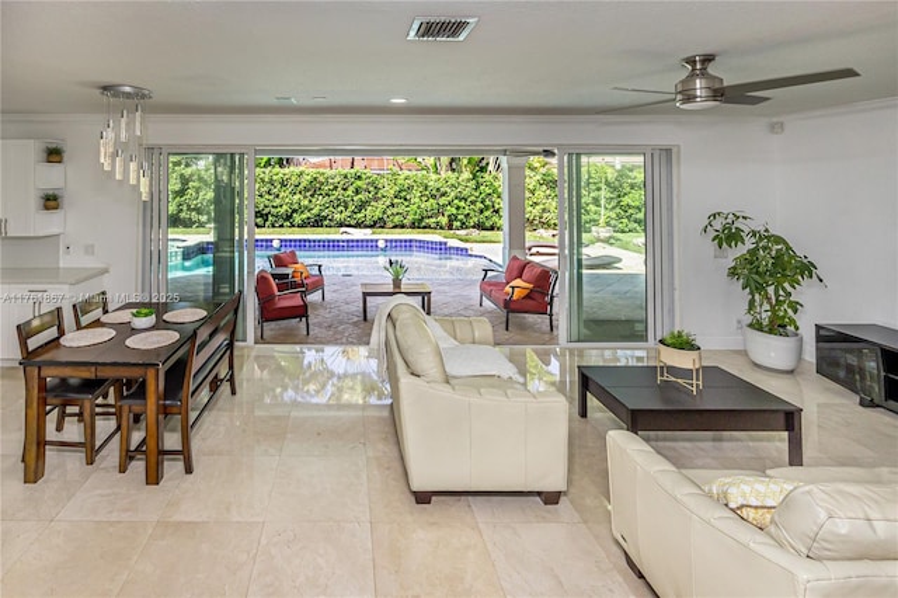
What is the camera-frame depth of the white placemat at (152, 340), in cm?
352.3
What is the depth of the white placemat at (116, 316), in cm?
409.8
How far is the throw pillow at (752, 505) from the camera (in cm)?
179.0
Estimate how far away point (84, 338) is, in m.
3.50
